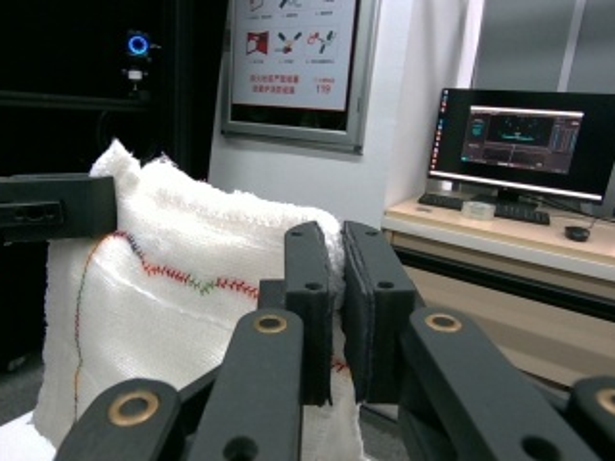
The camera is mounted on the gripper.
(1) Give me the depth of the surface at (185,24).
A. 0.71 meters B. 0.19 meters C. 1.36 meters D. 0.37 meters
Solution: C. 1.36 meters
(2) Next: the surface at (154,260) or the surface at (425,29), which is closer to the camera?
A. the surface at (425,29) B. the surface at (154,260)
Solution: B. the surface at (154,260)
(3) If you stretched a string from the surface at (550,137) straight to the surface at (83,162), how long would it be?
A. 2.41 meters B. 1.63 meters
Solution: B. 1.63 meters
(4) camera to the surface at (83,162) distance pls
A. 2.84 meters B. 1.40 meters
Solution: B. 1.40 meters
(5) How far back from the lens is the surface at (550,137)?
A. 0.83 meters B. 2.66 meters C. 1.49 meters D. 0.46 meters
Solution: C. 1.49 meters
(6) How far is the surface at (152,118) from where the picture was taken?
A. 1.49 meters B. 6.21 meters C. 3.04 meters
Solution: A. 1.49 meters
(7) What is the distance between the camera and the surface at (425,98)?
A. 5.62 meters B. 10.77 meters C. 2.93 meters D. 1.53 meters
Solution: D. 1.53 meters
